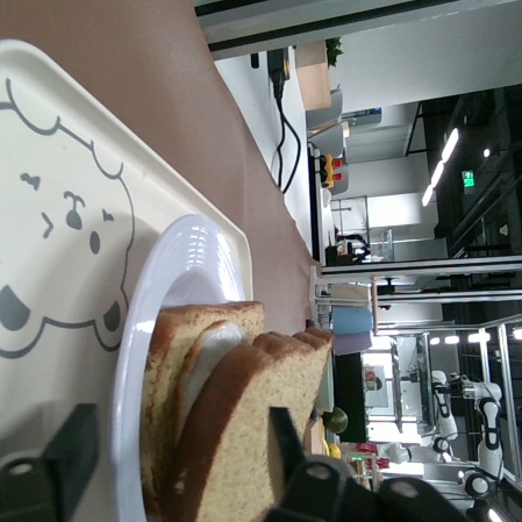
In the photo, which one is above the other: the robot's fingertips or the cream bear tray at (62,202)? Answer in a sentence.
In the photo, the cream bear tray at (62,202) is above the robot's fingertips.

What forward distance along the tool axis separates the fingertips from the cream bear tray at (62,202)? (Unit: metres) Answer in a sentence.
Ignoring sideways offset, the cream bear tray at (62,202) is ahead of the fingertips along the gripper's pointing direction by 0.037m.

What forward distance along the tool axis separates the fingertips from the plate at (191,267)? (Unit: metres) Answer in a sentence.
Ignoring sideways offset, the plate at (191,267) is ahead of the fingertips along the gripper's pointing direction by 0.092m.

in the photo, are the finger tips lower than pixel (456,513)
No.

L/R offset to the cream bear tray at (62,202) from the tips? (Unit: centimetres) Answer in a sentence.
Measured sideways from the fingers, the position of the cream bear tray at (62,202) is 5.4cm to the left.

